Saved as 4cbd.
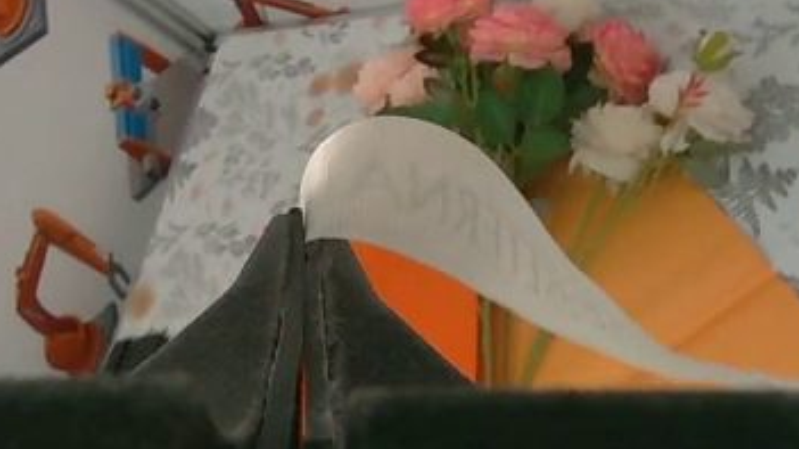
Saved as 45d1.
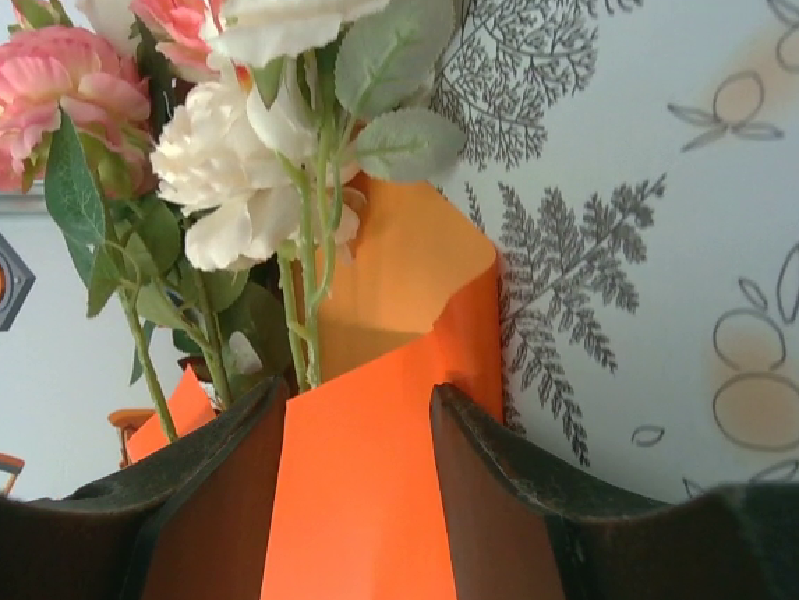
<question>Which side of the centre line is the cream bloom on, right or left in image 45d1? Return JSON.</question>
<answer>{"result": "left"}</answer>
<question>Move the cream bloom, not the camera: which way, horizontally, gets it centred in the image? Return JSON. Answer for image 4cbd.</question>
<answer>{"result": "left"}</answer>
